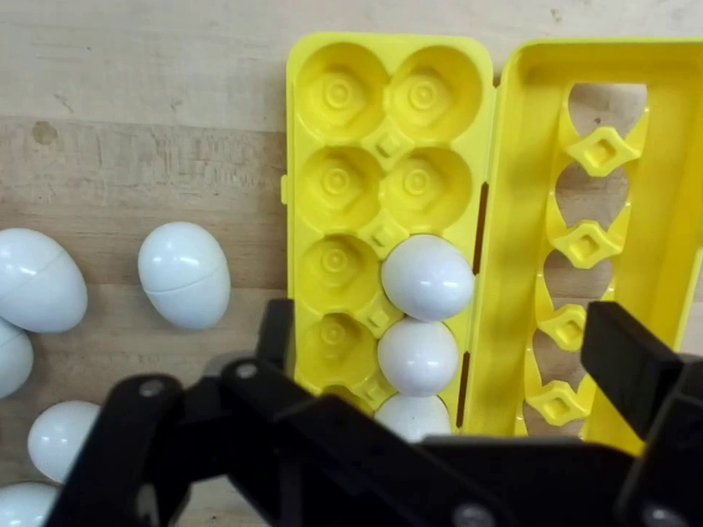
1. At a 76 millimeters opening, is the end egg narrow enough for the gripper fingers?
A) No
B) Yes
B)
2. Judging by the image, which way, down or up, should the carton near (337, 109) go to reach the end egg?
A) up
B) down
B)
